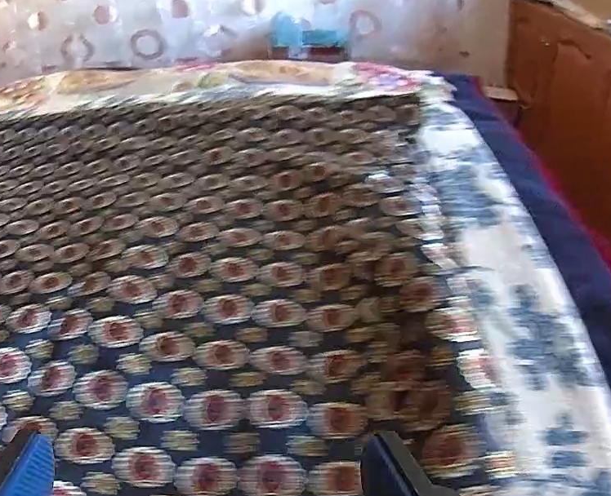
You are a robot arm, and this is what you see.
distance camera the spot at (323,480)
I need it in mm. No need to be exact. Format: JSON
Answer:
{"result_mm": 148}
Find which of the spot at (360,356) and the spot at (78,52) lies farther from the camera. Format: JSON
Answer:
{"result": "spot at (78,52)"}
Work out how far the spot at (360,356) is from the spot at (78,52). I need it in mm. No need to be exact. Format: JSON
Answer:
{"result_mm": 2191}
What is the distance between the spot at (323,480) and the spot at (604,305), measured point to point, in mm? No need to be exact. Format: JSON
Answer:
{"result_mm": 610}
